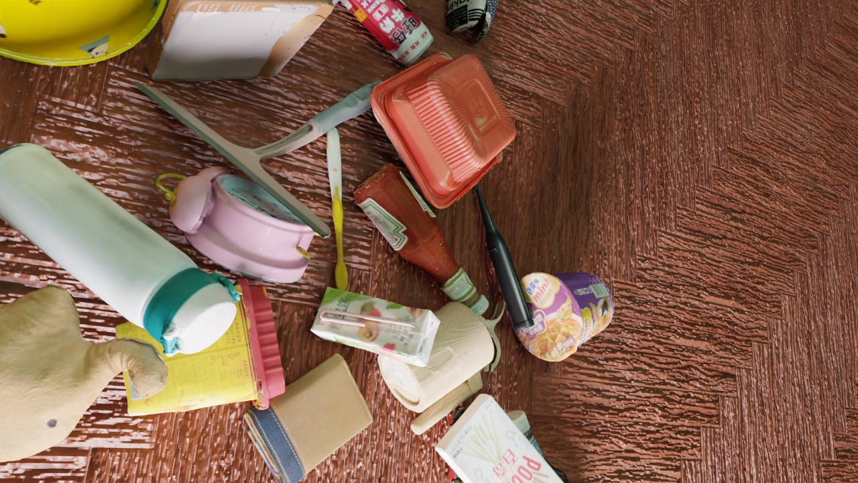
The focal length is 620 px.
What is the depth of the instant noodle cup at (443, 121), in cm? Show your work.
Opposite edges: (401, 71), (473, 186)
Physical span ≈ 16.4 cm
Apparent span = sqrt((473 - 401)^2 + (186 - 71)^2) = 136 px
Distance = focal length * physical span / apparent span = 620 * 16.4 / 136 = 74.8 cm
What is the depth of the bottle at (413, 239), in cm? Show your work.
Opposite edges: (370, 175), (480, 315)
Physical span ≈ 20.5 cm
Apparent span = sqrt((480 - 370)^2 + (315 - 175)^2) = 178 px
Distance = focal length * physical span / apparent span = 620 * 20.5 / 178 = 71.4 cm
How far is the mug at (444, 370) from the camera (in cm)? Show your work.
Opposite edges: (391, 393), (504, 304)
Physical span ≈ 16.2 cm
Apparent span = sqrt((504 - 391)^2 + (393 - 304)^2) = 144 px
Distance = focal length * physical span / apparent span = 620 * 16.2 / 144 = 69.8 cm
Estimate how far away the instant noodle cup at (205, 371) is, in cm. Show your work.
Opposite edges: (117, 335), (277, 335)
Physical span ≈ 14.3 cm
Apparent span = 277 - 117 = 160 px
Distance = focal length * physical span / apparent span = 620 * 14.3 / 160 = 55.4 cm
